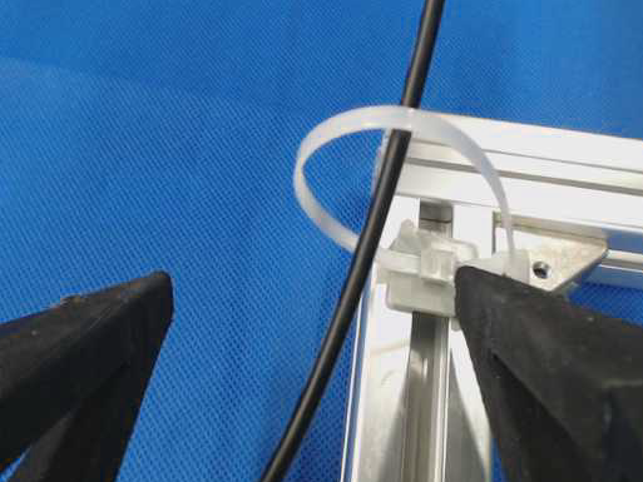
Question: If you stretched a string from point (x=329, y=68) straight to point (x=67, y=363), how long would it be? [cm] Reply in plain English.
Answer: The actual distance between point (x=329, y=68) and point (x=67, y=363) is close to 14.8 centimeters.

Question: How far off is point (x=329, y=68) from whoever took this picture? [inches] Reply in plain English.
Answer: The distance between the lens and point (x=329, y=68) is 9.3 inches.

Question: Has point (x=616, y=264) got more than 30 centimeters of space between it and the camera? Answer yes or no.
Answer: No.

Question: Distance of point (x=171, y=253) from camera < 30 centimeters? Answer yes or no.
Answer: Yes.

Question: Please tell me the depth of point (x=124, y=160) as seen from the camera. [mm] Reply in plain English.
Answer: Looking through the camera, point (x=124, y=160) is about 221 millimeters away.

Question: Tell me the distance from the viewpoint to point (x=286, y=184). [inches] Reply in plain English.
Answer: The camera sees point (x=286, y=184) at a depth of 8.6 inches.

